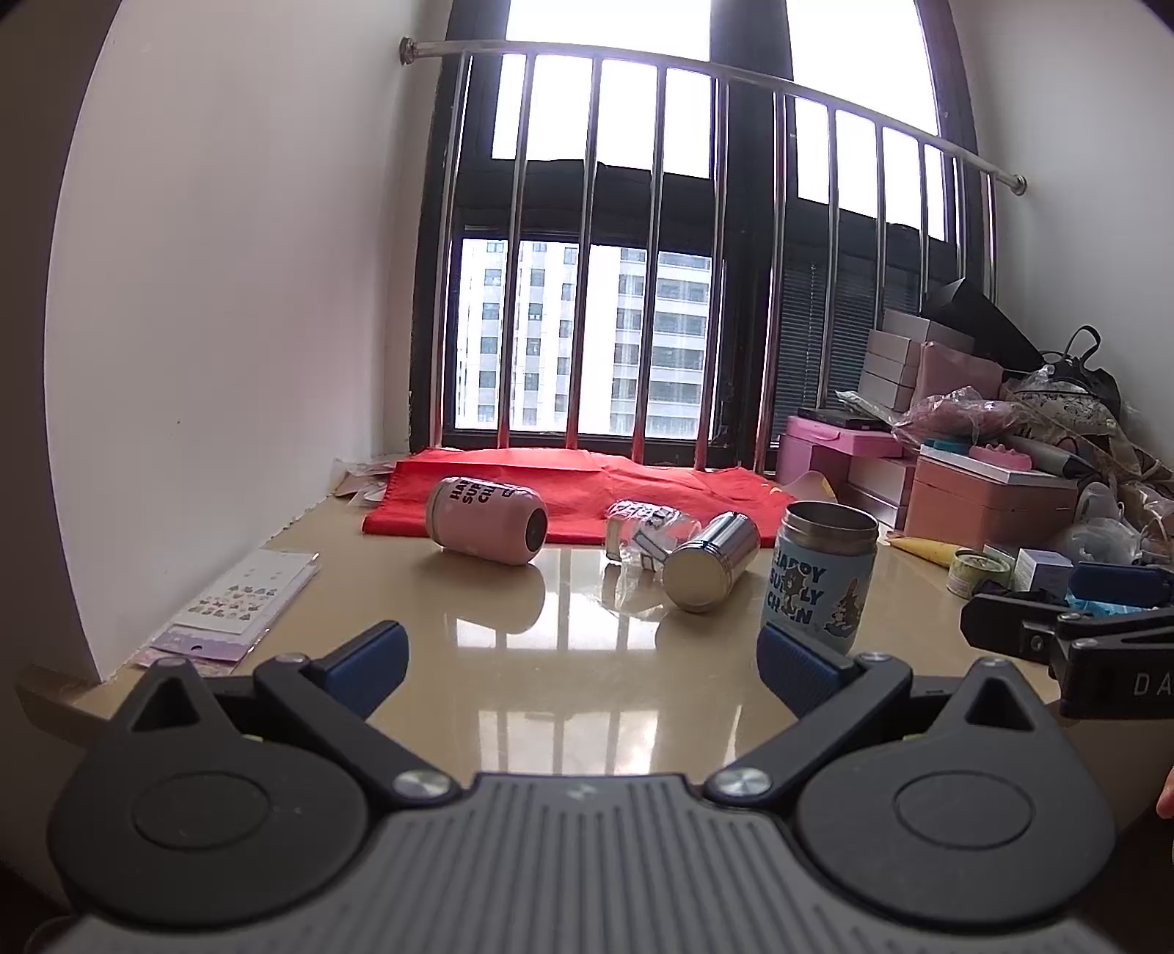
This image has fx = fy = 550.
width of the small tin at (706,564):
5.6 cm
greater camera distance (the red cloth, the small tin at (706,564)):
the red cloth
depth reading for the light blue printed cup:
35.4 cm
